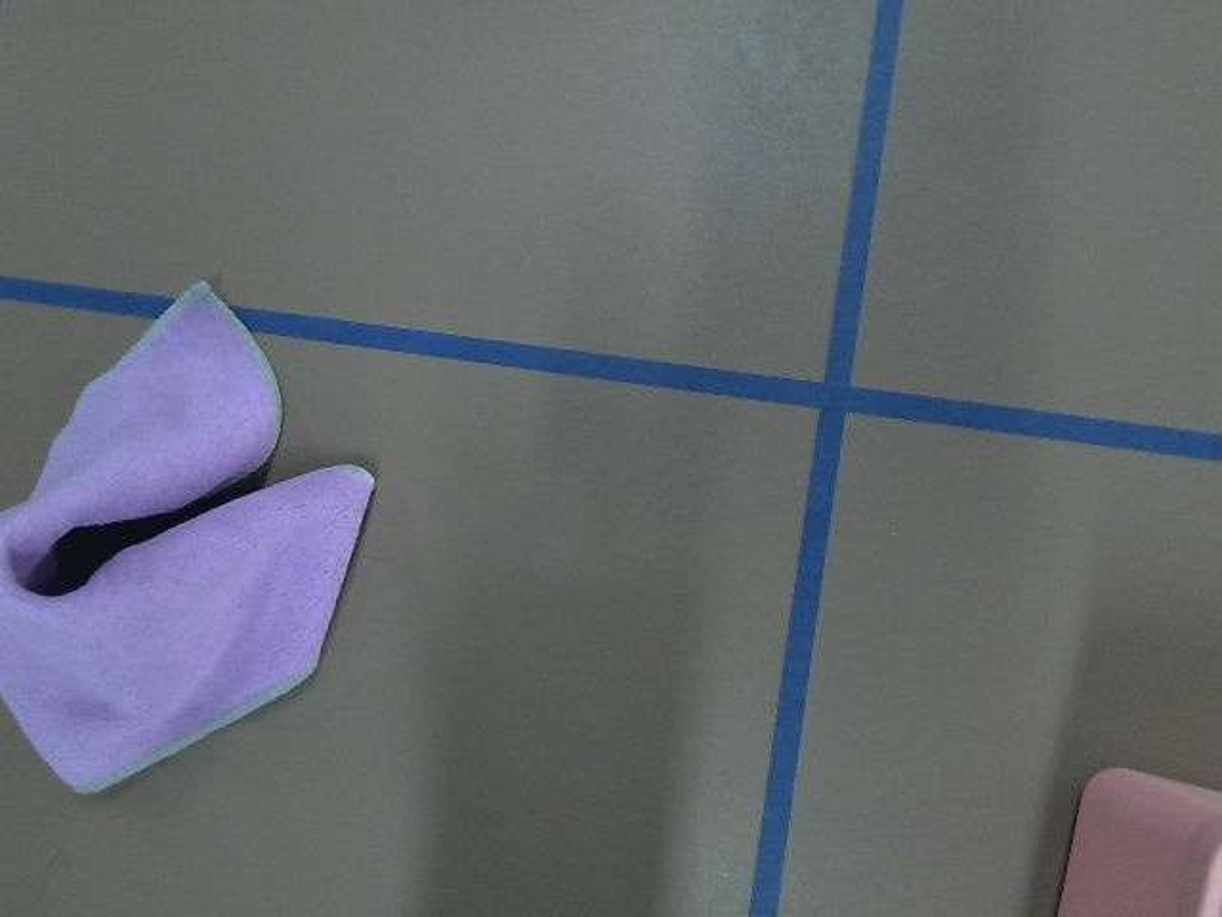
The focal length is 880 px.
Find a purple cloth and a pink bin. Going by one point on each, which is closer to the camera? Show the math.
Purple cloth: pixel (146, 650), depth: about 30.2 cm
Pink bin: pixel (1148, 835), depth: about 25.2 cm
Depths: 25.2 < 30.2
Closer: pink bin
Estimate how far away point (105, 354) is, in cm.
37.5
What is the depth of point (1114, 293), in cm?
32.9
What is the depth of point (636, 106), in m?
0.358
